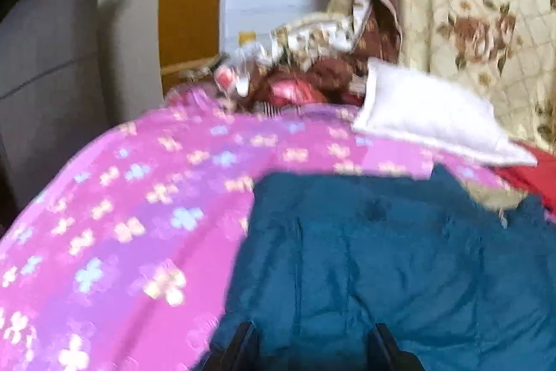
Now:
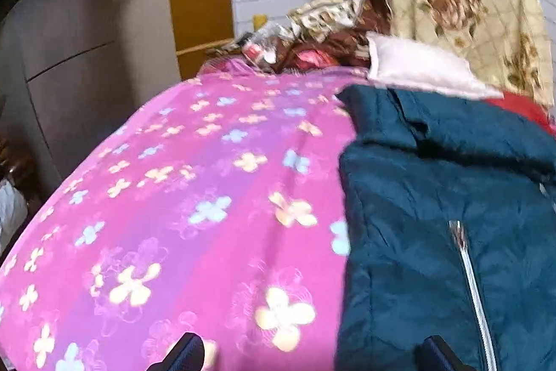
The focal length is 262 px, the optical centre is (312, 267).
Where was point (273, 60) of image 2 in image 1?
[244, 92]
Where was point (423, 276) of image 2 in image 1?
out of view
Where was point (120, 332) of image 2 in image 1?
out of view
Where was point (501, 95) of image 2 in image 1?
[534, 163]
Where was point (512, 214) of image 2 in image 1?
out of view
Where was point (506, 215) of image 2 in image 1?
out of view
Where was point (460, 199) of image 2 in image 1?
out of view
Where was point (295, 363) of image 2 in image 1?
out of view
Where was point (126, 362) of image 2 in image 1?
out of view
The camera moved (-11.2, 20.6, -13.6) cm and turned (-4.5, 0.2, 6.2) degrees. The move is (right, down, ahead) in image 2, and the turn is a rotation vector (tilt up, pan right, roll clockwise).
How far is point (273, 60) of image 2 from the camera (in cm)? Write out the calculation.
Match in image 1: (244, 92)
Lens distortion: too large to triangulate
Depth by eye ≈ 69.6 cm
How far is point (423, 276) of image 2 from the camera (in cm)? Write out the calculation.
Match in image 1: out of view, so can't triangulate
Depth by eye ≈ 14.7 cm
